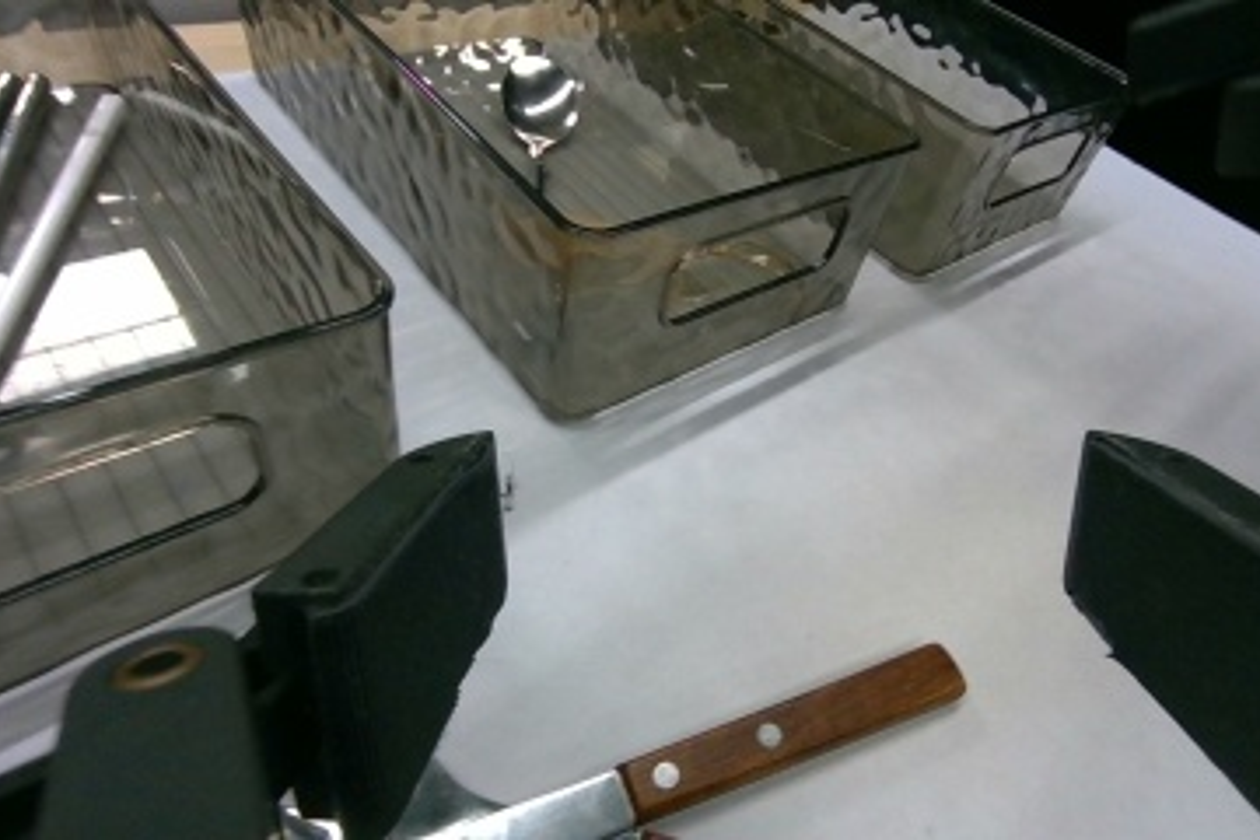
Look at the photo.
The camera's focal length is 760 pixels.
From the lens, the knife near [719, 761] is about 177 mm away.
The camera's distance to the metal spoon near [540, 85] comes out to 349 mm.
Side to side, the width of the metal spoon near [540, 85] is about 35 mm.
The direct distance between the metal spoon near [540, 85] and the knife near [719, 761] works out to 303 mm.
